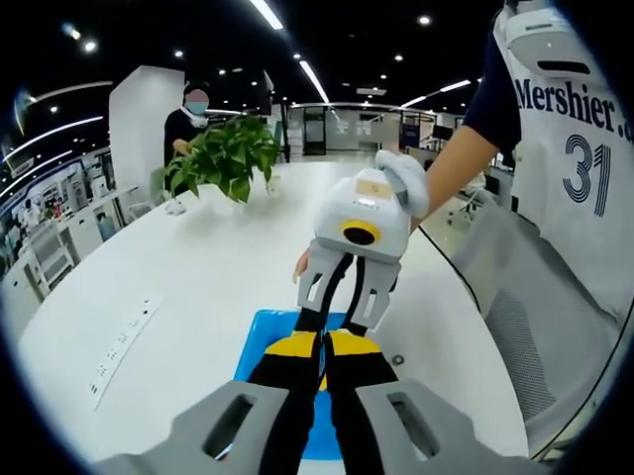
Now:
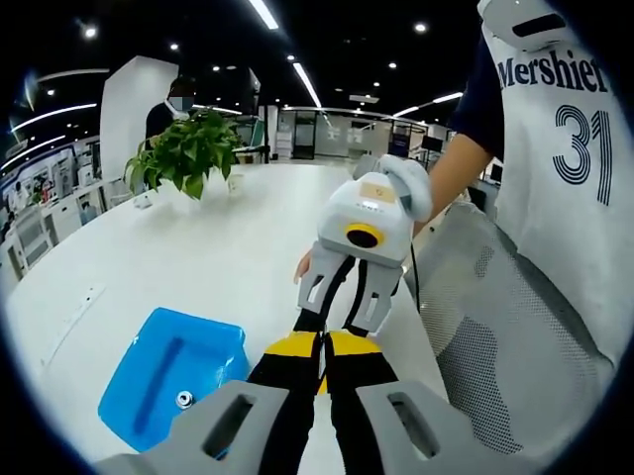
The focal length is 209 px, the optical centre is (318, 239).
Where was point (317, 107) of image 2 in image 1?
[325, 102]
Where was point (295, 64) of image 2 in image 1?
[302, 62]
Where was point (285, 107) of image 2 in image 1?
[293, 104]
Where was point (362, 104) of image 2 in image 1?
[369, 97]
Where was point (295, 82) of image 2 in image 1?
[302, 80]
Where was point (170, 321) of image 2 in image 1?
[272, 321]
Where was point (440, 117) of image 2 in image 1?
[448, 105]
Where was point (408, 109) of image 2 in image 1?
[416, 99]
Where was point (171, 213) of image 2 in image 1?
[212, 217]
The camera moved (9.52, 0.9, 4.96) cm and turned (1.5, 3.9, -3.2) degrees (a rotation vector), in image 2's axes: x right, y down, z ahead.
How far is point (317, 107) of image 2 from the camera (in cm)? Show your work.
Same point in image 1: (325, 102)
Lens distortion: too large to triangulate
Depth by eye: about 476.8 cm
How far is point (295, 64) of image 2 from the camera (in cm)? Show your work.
Same point in image 1: (302, 62)
Lens distortion: too large to triangulate
Depth by eye: about 277.4 cm
